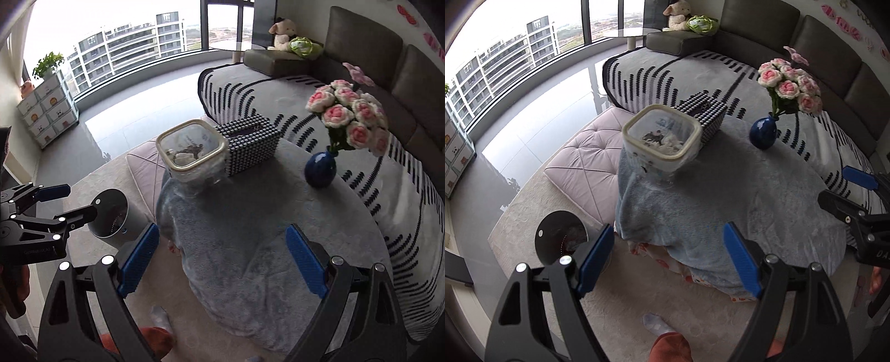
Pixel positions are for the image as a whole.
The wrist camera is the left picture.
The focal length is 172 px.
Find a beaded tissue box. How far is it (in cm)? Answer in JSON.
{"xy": [251, 142], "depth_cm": 44.7}
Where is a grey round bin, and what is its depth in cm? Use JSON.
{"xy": [111, 220], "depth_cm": 74.1}
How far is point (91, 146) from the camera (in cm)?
122.1
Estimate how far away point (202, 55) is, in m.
2.278
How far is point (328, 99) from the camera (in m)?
0.271
